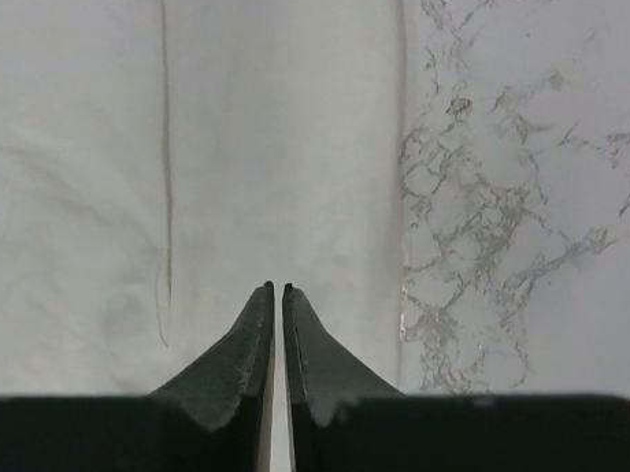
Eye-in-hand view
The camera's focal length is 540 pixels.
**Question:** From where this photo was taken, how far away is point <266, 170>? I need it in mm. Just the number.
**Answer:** 275

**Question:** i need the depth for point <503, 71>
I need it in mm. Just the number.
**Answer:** 273

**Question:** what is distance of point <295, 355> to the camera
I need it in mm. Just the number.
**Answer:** 98

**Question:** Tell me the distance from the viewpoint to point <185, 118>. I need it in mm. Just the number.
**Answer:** 273

